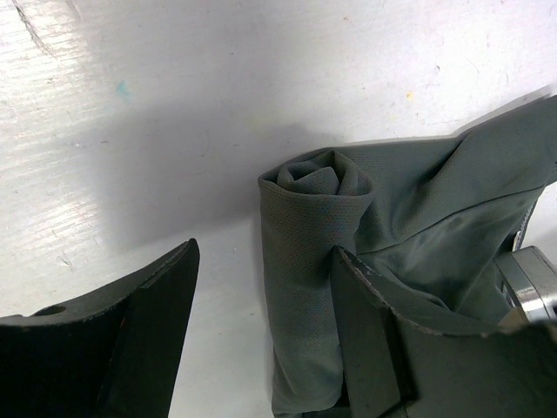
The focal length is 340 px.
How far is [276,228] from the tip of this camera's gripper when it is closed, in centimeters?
1.2

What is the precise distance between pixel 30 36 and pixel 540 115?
10.96 inches

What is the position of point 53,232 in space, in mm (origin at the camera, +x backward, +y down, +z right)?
(-147, 9, -97)

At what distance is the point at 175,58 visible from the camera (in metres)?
0.138

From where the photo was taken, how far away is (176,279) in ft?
0.381

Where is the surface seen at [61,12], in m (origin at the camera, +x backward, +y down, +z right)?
(-0.119, -0.070, -0.076)

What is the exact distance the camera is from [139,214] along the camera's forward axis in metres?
0.158

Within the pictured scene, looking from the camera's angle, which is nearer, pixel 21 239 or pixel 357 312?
pixel 357 312

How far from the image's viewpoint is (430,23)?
0.174 meters

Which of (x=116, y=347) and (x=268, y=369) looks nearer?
(x=116, y=347)

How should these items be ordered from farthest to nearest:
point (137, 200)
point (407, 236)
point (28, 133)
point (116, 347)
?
1. point (407, 236)
2. point (137, 200)
3. point (28, 133)
4. point (116, 347)

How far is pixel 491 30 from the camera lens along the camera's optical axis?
190 mm

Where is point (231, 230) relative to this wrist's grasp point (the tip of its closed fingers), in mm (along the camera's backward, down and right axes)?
(-30, -8, -18)

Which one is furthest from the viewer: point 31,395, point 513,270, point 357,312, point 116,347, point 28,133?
point 513,270

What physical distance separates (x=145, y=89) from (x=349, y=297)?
11.3 cm

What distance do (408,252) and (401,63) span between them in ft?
0.385

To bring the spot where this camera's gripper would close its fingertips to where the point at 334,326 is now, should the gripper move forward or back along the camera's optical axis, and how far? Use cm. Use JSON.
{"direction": "forward", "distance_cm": 2.2}

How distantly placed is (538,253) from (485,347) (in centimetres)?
18.7

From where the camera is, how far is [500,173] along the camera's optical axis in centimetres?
22.6

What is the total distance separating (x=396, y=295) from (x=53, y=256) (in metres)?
0.145

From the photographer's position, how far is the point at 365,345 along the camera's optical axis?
89 millimetres

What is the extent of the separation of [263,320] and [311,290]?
70 millimetres

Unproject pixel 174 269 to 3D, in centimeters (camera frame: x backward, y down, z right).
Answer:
(-11.5, 2.0, -3.5)

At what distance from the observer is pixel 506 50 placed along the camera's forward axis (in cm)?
19.9

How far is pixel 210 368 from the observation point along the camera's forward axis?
0.704ft

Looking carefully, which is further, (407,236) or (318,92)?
(407,236)

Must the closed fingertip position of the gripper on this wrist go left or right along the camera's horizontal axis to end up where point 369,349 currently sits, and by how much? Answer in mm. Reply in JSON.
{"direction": "right", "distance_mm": 29}
